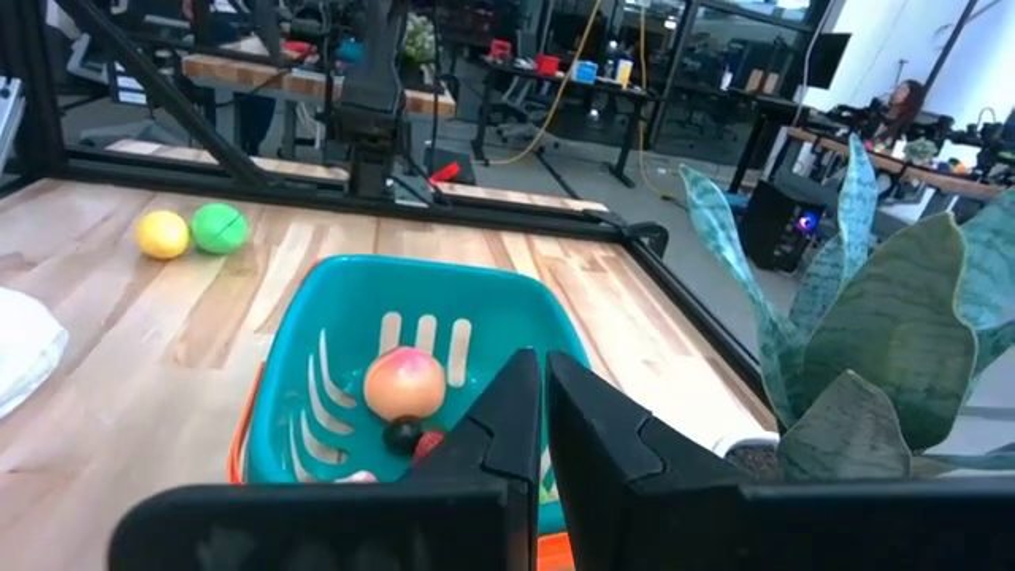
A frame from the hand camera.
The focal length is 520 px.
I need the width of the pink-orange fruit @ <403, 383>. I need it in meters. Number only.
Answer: 0.061
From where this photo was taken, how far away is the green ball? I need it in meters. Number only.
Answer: 0.611
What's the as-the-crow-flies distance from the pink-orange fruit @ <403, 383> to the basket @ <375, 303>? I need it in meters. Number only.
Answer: 0.093
